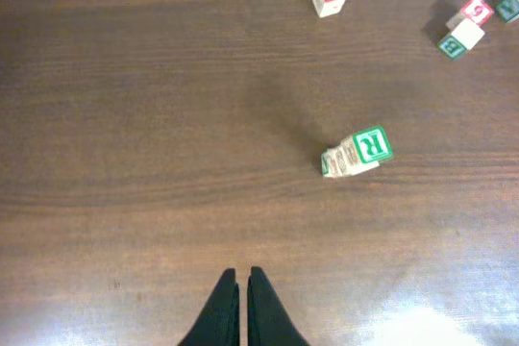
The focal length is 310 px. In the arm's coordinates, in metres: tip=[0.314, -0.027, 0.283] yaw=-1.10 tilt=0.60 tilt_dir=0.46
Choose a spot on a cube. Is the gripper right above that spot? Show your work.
Cube: pixel (459, 41)
Spot straight below the gripper: (243, 234)
Error right in the picture: about 0.273 m
Error up in the picture: about 0.243 m
Picture right, in the arm's axes = (cos(yaw), sin(yaw)) = (cos(-1.10), sin(-1.10)) = (0.454, -0.891)
Picture up, in the arm's axes = (-sin(yaw), cos(yaw)) = (0.891, 0.454)
Move = error right * picture right + error up * picture up = 0.273 * (0.454, -0.891) + 0.243 * (0.891, 0.454) = (0.340, -0.133) m
New position = tip + move = (0.314, -0.027) + (0.340, -0.133) = (0.654, -0.160) m
Length of the move = sqrt(0.340^2 + (-0.133)^2) = 0.365 m
Lined up (within 0.02 m)? 0.365 >= 0.02, so no
